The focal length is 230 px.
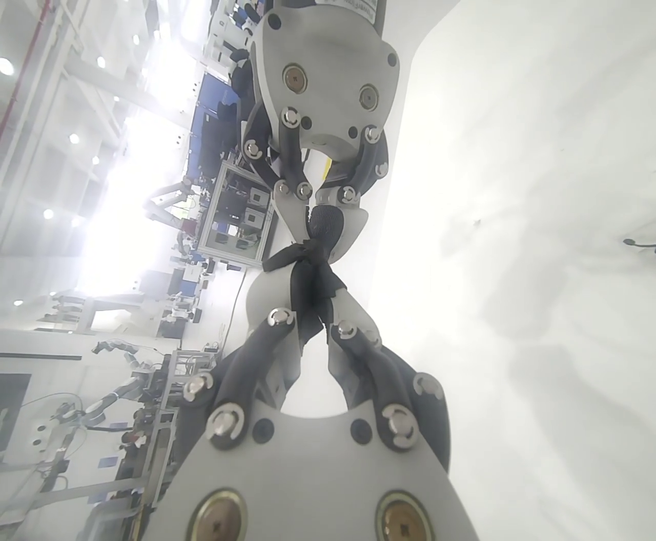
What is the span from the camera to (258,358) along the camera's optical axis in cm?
7.7

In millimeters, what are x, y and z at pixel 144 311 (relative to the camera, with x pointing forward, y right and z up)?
(5421, -4044, -1006)

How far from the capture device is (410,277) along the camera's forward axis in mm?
394

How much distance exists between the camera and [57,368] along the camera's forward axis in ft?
12.560

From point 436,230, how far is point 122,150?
686.8 cm

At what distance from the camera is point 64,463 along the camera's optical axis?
2.852m

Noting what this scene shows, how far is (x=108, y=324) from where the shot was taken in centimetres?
506.8

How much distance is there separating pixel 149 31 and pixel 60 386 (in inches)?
251.59

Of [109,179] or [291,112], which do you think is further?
[109,179]

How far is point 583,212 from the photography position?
234mm

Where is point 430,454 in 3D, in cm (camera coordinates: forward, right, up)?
(5.8, 2.9, -4.7)

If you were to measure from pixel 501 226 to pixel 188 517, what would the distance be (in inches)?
14.87

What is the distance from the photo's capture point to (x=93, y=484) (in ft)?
9.738

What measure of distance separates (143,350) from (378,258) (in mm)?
4635

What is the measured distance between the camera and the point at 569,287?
23.1cm

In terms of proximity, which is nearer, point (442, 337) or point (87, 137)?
point (442, 337)

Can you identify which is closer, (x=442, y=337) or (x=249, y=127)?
(x=249, y=127)

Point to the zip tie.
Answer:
[315,254]
